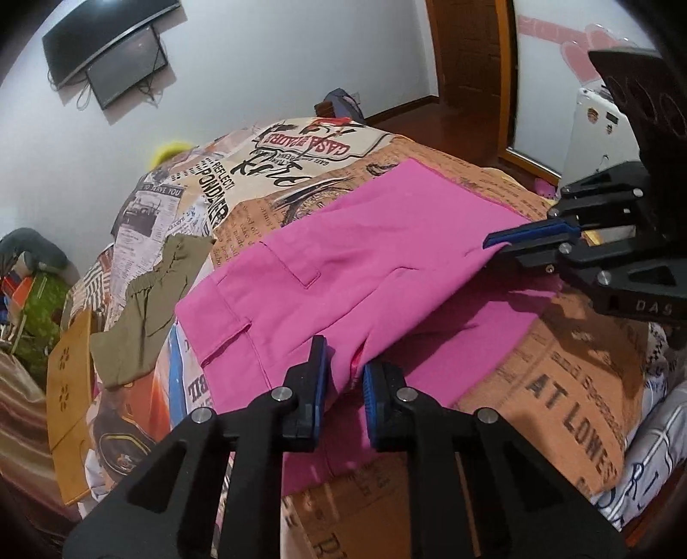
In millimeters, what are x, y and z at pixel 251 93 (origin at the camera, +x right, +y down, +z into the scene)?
(-531, -1048, 1170)

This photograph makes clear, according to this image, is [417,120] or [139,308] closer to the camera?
[139,308]

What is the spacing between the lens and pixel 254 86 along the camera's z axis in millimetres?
1149

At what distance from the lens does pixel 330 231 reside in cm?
22.1

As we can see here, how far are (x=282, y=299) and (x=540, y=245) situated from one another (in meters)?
0.17

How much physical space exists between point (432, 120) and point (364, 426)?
7.038 ft

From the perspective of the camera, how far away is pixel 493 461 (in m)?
0.05

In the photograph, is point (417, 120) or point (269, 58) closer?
point (269, 58)

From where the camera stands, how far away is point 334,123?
0.55 m

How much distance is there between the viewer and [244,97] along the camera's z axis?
3.809ft

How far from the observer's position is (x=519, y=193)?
293 millimetres

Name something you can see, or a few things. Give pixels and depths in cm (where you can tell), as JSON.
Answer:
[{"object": "olive-green garment", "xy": [146, 310], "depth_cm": 36.4}, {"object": "wooden board", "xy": [73, 387]}]

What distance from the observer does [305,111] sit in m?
1.44

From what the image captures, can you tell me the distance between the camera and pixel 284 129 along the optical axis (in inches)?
22.72

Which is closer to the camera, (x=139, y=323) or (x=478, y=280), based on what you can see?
(x=478, y=280)

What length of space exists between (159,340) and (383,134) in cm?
53.9

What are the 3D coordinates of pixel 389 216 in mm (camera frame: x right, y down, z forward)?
(44, -59, 252)

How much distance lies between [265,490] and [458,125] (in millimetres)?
2111
